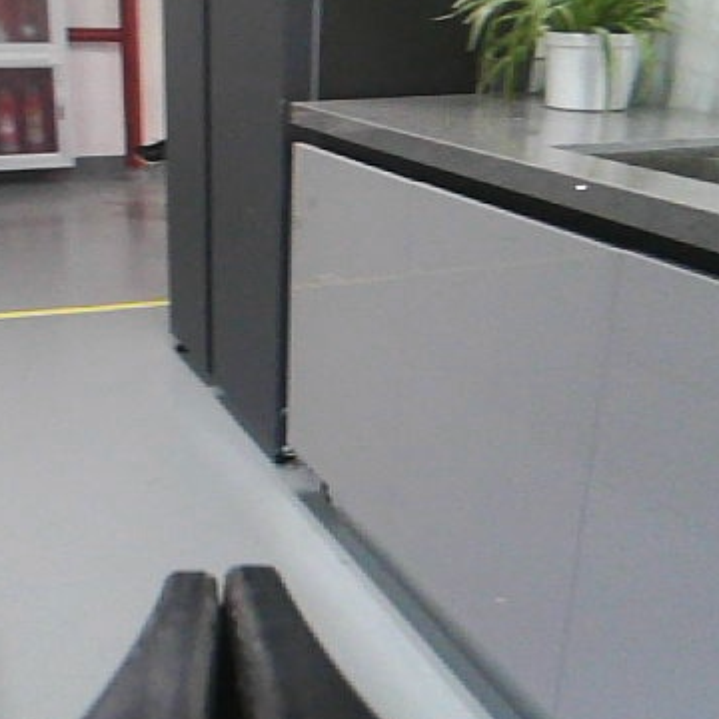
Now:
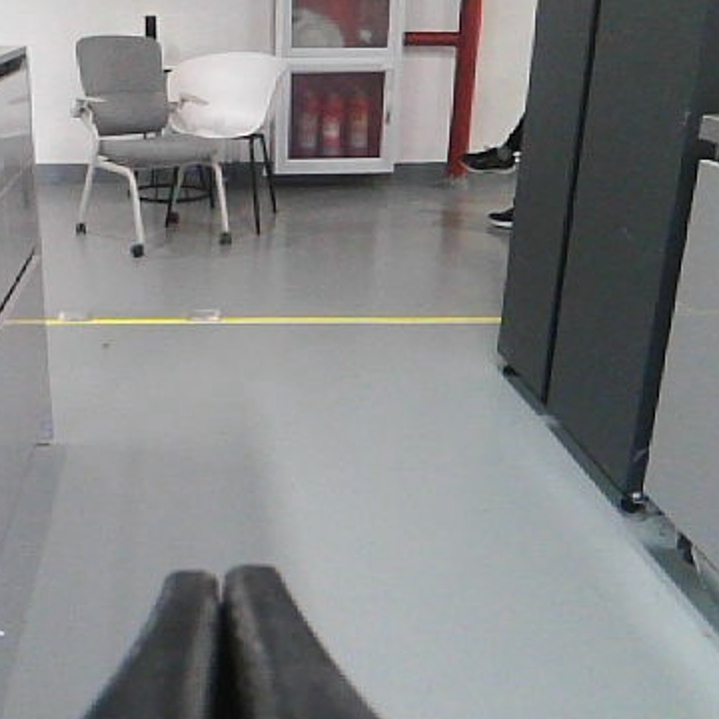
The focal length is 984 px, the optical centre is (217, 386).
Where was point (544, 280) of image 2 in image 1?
[197, 261]
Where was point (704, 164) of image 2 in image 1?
[296, 147]
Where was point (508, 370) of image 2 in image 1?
[180, 348]
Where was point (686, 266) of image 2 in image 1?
[297, 239]
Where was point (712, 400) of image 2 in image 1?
[327, 356]
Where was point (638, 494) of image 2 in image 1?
[287, 447]
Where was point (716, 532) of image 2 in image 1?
[340, 472]
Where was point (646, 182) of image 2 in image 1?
[261, 165]
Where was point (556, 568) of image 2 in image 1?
[218, 524]
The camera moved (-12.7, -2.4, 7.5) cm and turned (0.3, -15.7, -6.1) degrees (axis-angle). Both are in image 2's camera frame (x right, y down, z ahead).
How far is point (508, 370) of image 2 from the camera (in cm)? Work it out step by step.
Same point in image 1: (180, 348)
Lens distortion: small
Without the rotation = (180, 348) rotated by (-0.3, 15.7, 6.1) degrees = (458, 363)
Shift in x = 458 - 508 = -50 px
Pixels from centre = 458 - 217 = 241 px
Depth = (focal length * move right - pixels from centre * move ahead) / shift = (984 * (-12.7) - 241 * 7.5) / (-50) = (-12496.8 - 1807.5) / (-50) = -14304.3 / (-50) = 286.1 cm
